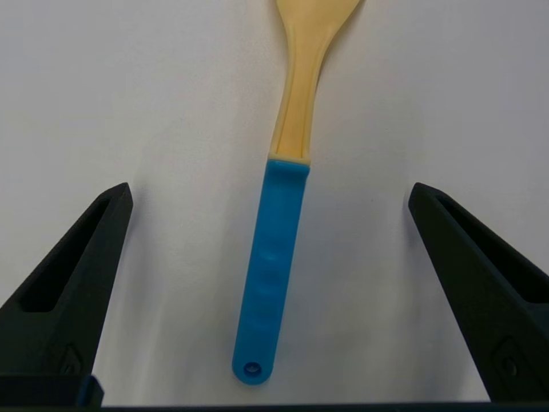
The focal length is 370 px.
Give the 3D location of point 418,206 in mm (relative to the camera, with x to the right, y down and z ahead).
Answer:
(45, 0, 119)

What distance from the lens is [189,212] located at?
13.7cm

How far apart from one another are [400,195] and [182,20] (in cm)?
10.7

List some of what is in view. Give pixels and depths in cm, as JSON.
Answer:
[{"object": "spoon", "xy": [271, 269], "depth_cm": 12.5}]

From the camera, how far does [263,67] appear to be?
5.60 inches

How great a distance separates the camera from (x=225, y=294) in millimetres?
136

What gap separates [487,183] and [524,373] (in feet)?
0.28

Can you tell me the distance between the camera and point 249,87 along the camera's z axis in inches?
5.57

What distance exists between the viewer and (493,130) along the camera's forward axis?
0.480ft

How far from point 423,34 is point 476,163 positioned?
54mm

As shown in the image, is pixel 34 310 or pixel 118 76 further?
pixel 118 76

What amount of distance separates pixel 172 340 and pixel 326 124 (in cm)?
9.9

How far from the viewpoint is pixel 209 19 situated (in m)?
0.14

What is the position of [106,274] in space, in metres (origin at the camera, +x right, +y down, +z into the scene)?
(-0.044, 0.018, 0.093)

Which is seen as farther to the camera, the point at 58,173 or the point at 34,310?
the point at 58,173

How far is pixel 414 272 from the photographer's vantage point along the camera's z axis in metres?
0.14

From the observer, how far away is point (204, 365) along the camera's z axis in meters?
0.13

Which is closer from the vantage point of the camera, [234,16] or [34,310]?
[34,310]
